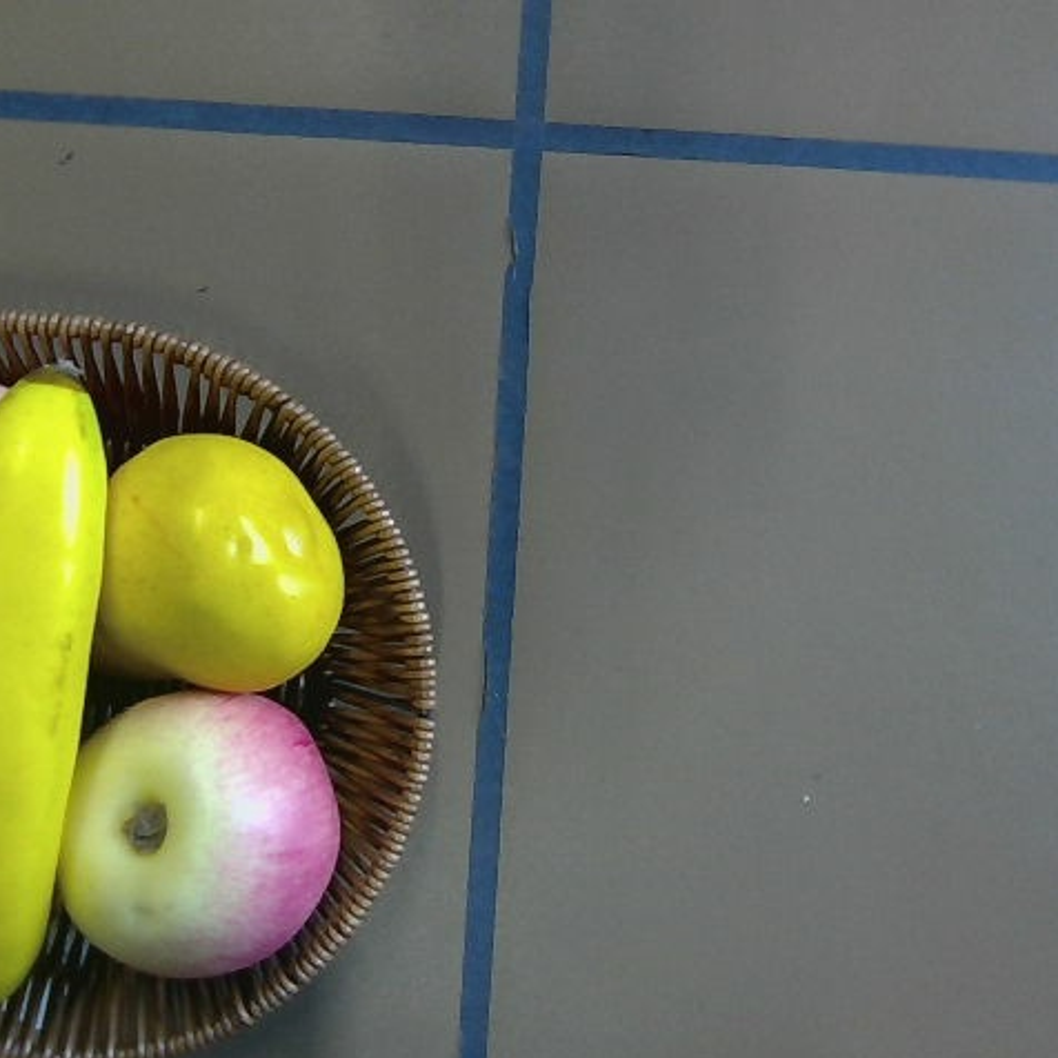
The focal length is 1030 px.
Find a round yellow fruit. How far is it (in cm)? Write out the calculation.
Location: (216, 554)
Endpoints: (215, 689), (234, 438)
Size in the image = sqrt((234 - 215)^2 + (689 - 438)^2) = 252 px
Real size ≈ 7.2 cm
Distance from the camera = focal length * real size / size in the image = 1030 * 7.2 / 252 = 29.4 cm
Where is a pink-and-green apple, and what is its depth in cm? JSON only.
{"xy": [201, 832], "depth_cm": 27.4}
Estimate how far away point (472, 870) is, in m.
0.361
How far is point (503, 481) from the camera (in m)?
0.360
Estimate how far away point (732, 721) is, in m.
0.362
